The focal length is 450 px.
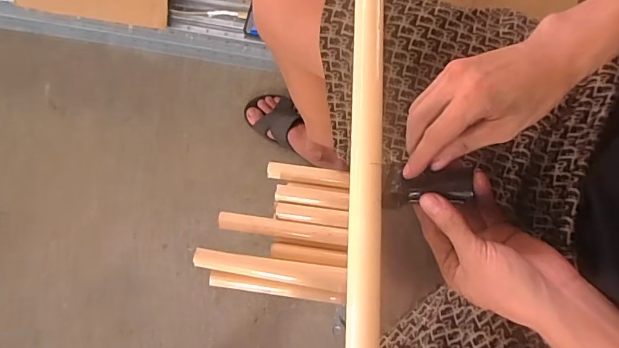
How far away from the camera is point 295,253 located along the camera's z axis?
27.90 inches

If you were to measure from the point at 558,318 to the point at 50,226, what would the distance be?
895mm

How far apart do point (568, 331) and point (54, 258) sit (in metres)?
0.89

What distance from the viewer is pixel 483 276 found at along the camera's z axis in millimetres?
339

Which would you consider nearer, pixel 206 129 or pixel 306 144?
pixel 306 144

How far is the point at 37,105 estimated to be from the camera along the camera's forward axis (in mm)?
947

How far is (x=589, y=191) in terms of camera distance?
365 millimetres

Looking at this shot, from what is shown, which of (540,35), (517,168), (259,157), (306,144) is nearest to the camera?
(540,35)

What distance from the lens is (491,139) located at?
358 millimetres

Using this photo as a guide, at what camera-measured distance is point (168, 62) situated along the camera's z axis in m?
0.95

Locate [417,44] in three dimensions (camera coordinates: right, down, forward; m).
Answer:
(0.102, -0.123, 0.427)

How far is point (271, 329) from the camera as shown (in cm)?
85.8

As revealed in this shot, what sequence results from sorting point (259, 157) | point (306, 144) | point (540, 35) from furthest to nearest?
1. point (259, 157)
2. point (306, 144)
3. point (540, 35)

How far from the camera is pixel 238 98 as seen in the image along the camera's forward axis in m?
0.96

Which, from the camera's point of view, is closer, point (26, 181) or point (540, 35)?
point (540, 35)

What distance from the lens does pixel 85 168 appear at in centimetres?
90.8

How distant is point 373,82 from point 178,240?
59.2 centimetres

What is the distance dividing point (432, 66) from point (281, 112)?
0.50 m

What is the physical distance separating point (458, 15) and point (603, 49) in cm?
13.8

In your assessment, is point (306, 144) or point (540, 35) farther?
point (306, 144)

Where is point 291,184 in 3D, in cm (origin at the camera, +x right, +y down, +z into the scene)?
(-3.0, 1.8, 75.6)

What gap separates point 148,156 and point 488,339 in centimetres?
73.3

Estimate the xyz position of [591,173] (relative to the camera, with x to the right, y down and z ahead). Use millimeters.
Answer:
(229, 0, 365)
